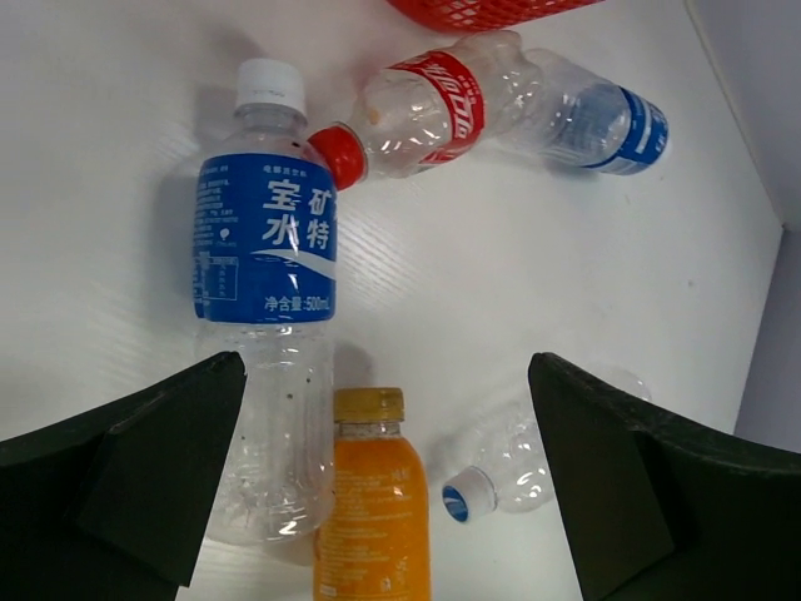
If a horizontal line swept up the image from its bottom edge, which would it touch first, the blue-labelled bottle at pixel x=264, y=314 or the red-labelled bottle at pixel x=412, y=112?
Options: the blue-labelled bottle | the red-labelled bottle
the blue-labelled bottle
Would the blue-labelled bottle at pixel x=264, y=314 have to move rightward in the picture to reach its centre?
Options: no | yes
yes
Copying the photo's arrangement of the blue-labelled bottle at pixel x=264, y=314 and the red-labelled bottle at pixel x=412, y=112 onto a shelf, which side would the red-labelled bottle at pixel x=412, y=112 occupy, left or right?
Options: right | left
right
